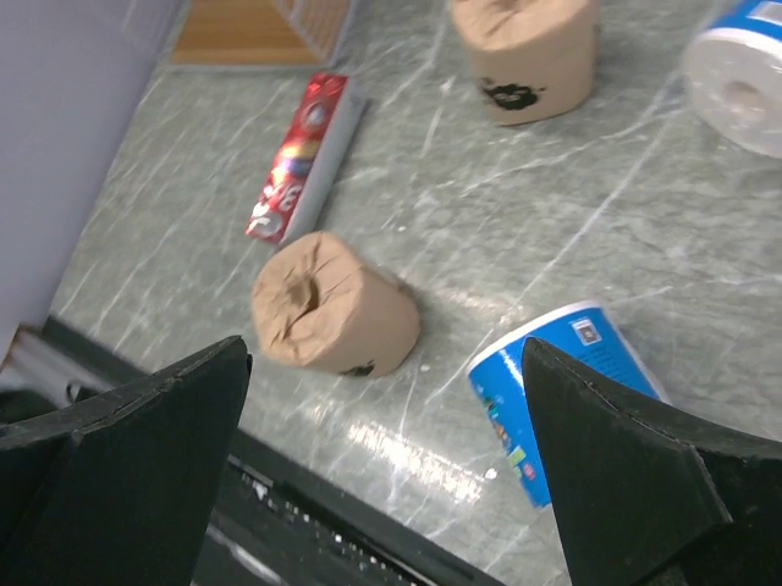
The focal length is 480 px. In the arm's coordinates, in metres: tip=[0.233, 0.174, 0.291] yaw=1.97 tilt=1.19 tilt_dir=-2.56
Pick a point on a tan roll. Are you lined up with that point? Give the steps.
Tan roll: pixel (530, 48)
Where the gripper would land if lowered straight down: (513, 389)
Error right in the picture ≈ 0.031 m
Error up in the picture ≈ 0.252 m
Picture right, in the arm's axes = (cos(yaw), sin(yaw)) = (cos(1.97), sin(1.97)) = (-0.389, 0.921)
Picture up, in the arm's axes = (-sin(yaw), cos(yaw)) = (-0.921, -0.389)
Move = error right · picture right + error up · picture up = 0.031 · (-0.389, 0.921) + 0.252 · (-0.921, -0.389) = (-0.244, -0.069) m
Target = tip + move = (0.233, 0.174) + (-0.244, -0.069) = (-0.011, 0.105) m
Length of the move = √((-0.244)² + (-0.069)²) = 0.254 m
Lined up (within 0.02 m)? 0.254 ≥ 0.02, so no
